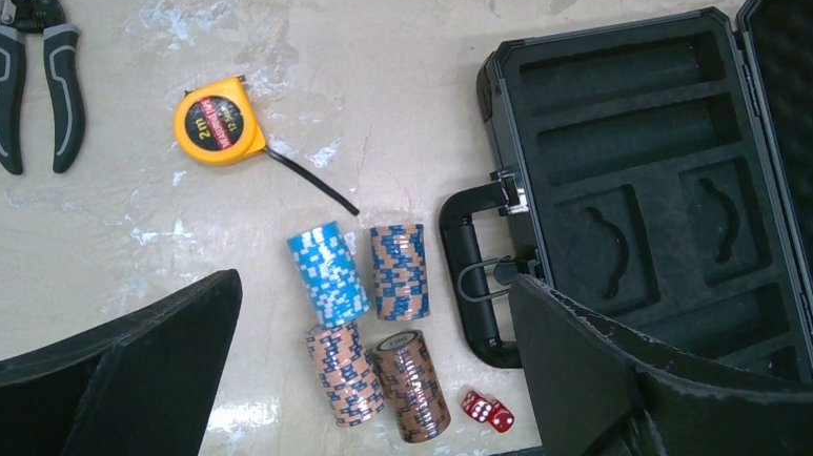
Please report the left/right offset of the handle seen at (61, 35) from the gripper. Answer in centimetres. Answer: left: 22.9 centimetres
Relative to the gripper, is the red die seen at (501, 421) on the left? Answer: no
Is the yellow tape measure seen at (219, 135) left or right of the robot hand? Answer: left
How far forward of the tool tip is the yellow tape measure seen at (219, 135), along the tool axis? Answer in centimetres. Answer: 17.0 centimetres
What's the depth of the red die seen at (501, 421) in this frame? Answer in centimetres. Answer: 34.8 centimetres
